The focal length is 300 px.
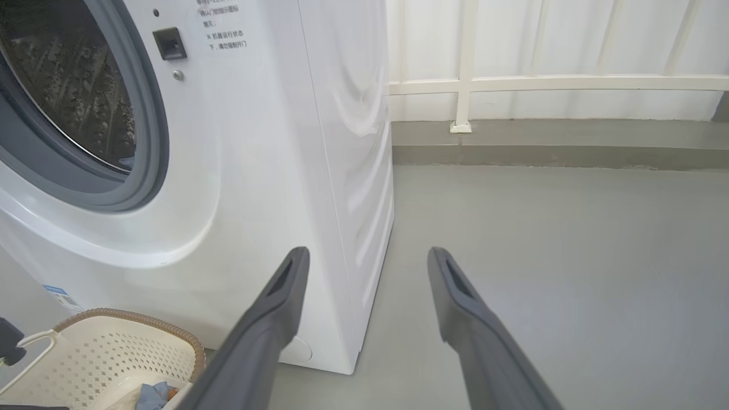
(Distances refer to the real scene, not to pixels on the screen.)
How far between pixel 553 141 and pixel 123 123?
1.01 metres

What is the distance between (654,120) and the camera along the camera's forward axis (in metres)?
0.91

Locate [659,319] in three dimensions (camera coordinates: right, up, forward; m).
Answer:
(0.461, -0.179, 0.454)

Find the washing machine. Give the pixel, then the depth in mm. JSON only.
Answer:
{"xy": [261, 141], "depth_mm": 226}

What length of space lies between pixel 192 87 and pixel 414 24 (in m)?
0.79

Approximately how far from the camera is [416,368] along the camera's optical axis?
1.440 feet

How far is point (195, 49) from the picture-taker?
0.21 m

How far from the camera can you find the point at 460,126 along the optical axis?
933 millimetres

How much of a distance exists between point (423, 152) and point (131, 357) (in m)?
0.83

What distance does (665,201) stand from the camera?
679 millimetres

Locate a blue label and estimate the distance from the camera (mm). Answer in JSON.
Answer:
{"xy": [60, 296], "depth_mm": 490}

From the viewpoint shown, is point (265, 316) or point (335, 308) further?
point (335, 308)

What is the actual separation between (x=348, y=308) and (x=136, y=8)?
350 mm

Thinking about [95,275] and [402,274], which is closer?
[95,275]

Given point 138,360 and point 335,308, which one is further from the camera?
point 138,360

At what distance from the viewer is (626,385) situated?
1.264 feet

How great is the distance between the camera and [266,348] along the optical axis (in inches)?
2.51

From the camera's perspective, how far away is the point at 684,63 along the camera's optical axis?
77.3cm

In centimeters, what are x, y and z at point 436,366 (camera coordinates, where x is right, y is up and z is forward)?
(10.6, -23.7, 43.7)
